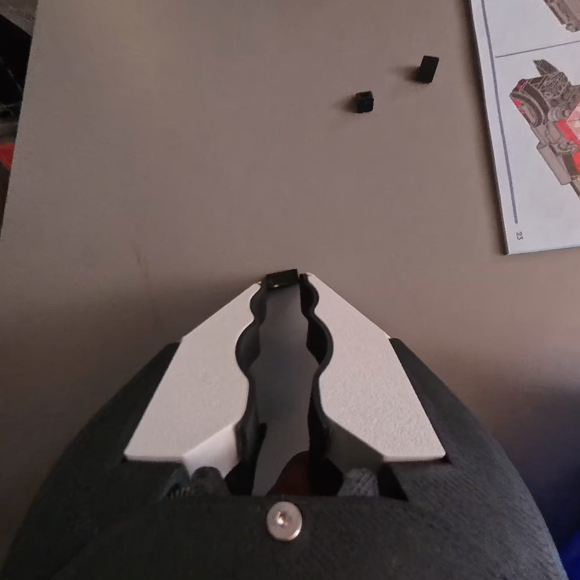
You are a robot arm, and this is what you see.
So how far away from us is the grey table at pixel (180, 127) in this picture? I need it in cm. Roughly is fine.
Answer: About 17 cm.
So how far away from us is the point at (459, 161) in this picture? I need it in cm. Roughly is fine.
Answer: About 15 cm.
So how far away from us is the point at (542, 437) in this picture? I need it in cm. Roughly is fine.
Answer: About 13 cm.
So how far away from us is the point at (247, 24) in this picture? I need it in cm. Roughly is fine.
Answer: About 18 cm.
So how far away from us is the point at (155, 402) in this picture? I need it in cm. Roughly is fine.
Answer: About 7 cm.
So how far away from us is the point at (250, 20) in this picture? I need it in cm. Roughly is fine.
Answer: About 18 cm.
